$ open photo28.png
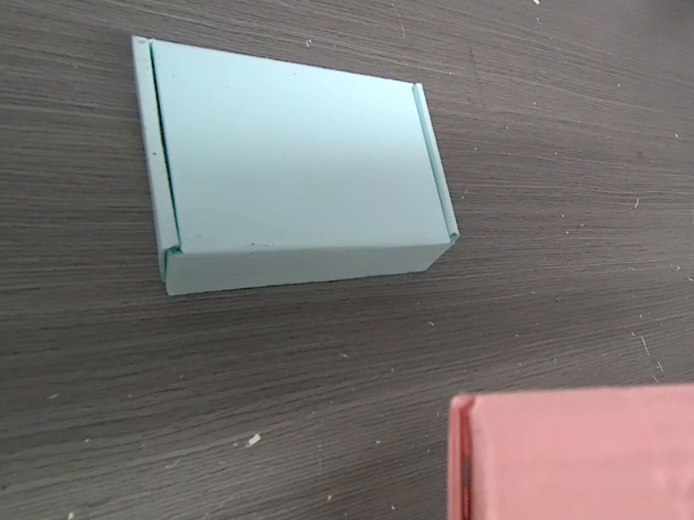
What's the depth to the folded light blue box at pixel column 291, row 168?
27.0 cm
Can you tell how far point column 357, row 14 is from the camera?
38.4 cm
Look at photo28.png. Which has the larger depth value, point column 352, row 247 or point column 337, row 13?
point column 337, row 13
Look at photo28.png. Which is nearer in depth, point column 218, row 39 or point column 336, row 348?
point column 336, row 348
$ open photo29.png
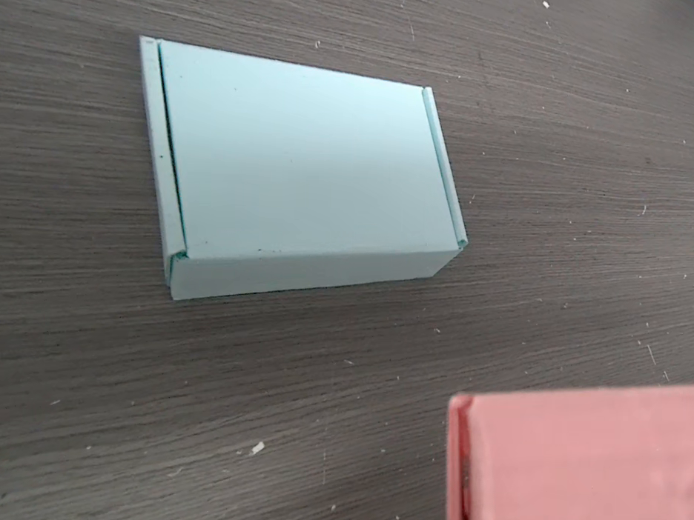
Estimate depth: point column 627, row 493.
5.6 cm
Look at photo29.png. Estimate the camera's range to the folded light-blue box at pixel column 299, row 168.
26.5 cm
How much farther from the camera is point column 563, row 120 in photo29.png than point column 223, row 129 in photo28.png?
15.8 cm
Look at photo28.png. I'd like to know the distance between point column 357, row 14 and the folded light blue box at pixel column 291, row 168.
17.2 cm
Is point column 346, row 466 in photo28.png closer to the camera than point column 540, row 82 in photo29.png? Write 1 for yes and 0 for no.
1
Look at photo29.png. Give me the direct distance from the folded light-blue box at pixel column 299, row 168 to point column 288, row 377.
10.0 cm
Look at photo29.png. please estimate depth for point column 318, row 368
27.7 cm
